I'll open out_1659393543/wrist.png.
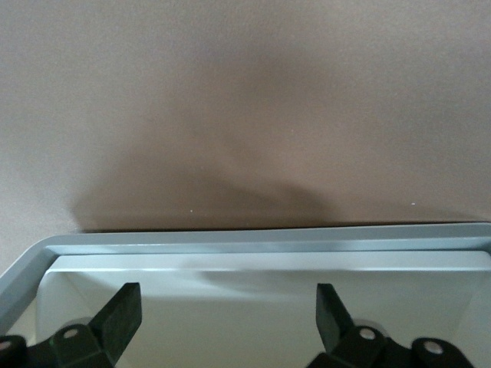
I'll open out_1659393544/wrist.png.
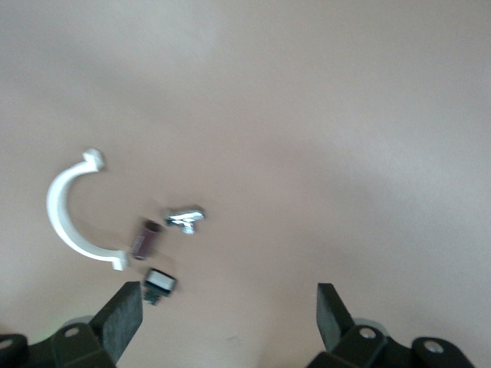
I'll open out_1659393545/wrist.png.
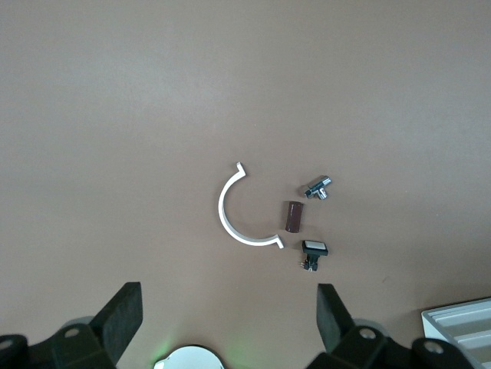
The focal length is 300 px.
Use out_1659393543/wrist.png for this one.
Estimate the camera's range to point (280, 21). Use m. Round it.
It's about 0.12 m away.
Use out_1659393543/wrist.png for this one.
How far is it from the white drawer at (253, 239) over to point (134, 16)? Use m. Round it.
0.12 m or so.
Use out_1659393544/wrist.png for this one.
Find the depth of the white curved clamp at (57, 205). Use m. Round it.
0.47 m from the camera.
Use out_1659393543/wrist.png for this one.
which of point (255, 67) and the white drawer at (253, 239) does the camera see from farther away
The more distant is the white drawer at (253, 239).
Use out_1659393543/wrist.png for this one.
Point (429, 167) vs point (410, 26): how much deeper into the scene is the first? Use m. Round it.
0.03 m, approximately.
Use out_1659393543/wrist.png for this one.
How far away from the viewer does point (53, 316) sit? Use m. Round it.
It's roughly 0.18 m from the lens.
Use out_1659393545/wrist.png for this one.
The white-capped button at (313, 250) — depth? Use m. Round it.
Estimated at 0.61 m.
